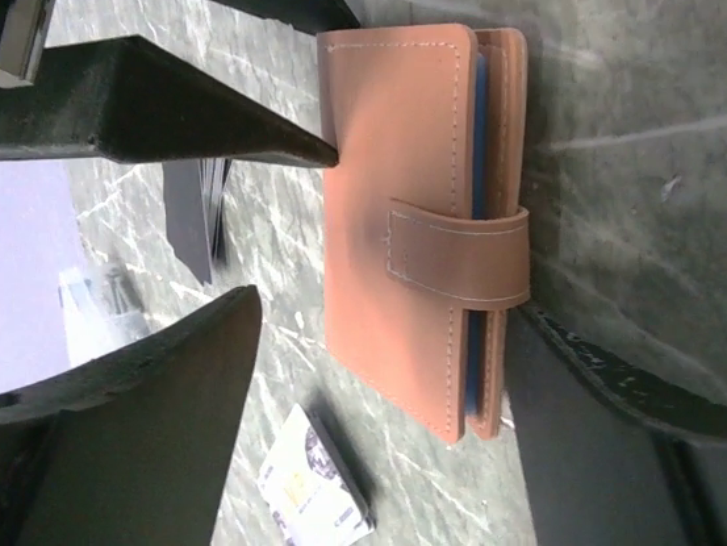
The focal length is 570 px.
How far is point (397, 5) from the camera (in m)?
0.16
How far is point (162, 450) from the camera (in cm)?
8.9
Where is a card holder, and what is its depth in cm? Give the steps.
Location: (425, 263)
Edge pixels: (422, 27), (431, 431)
Size in the image = √((431 - 422)² + (431 - 27)²) = 404 px
True size ≈ 10.1 cm
Distance from the camera = focal length × true size / size in the image = 570 × 10.1 / 404 = 14.2 cm
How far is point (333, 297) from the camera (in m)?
0.18
